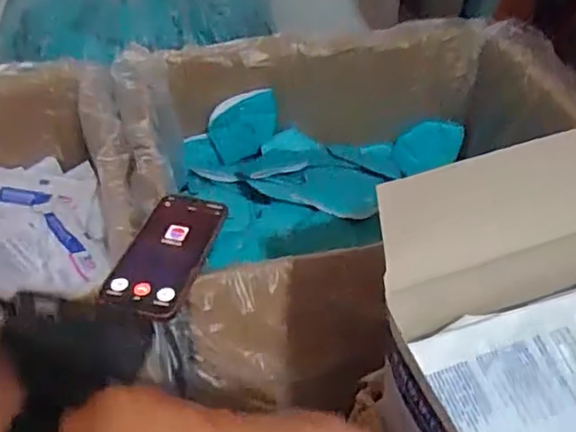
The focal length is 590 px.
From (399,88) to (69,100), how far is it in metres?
0.516

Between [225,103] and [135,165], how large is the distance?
26.7 cm

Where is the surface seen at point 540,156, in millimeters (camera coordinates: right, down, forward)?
(174, -41, 408)

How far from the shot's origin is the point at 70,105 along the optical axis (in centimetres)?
82.1

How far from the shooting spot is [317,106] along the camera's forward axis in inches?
38.06

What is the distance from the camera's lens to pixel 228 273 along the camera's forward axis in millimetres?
565

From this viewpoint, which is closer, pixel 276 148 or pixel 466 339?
pixel 466 339

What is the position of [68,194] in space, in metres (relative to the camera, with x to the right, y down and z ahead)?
(-0.281, -0.027, 0.757)

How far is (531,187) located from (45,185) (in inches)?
23.40

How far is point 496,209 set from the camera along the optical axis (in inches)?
15.38

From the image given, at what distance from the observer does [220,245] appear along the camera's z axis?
27.56 inches

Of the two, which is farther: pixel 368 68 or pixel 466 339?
pixel 368 68

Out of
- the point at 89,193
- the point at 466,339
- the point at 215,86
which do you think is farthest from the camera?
the point at 215,86

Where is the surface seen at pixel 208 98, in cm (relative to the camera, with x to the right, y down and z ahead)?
(-11.9, -17.8, 89.2)

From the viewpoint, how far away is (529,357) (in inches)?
15.43

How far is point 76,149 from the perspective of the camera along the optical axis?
2.870 feet

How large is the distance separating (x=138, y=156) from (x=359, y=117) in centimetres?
44.7

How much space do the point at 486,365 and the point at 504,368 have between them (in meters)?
0.012

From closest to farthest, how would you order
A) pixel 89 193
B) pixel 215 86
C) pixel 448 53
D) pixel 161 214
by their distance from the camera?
1. pixel 161 214
2. pixel 89 193
3. pixel 215 86
4. pixel 448 53

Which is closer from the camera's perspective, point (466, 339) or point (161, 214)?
point (466, 339)

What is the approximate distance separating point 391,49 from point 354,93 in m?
0.090

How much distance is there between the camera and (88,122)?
0.729m

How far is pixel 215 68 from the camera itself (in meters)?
0.861
